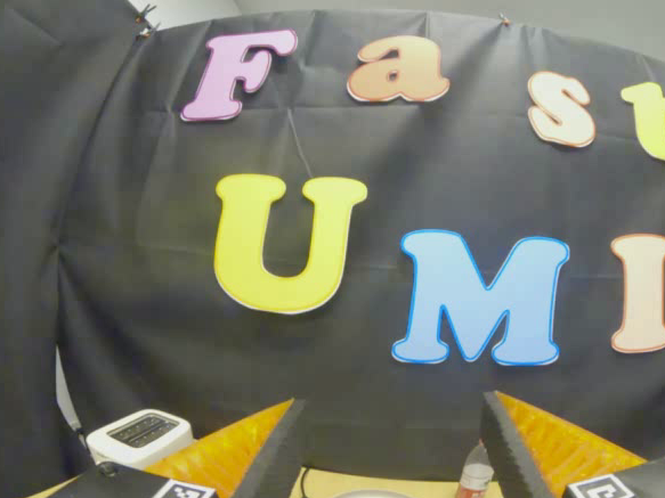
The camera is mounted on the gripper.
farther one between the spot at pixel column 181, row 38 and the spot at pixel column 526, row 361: The spot at pixel column 181, row 38.
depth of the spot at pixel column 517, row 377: 67 cm.
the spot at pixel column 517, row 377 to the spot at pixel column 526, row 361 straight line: 5 cm.
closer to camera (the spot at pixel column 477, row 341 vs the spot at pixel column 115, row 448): The spot at pixel column 115, row 448.
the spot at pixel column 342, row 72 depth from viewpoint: 83 cm.
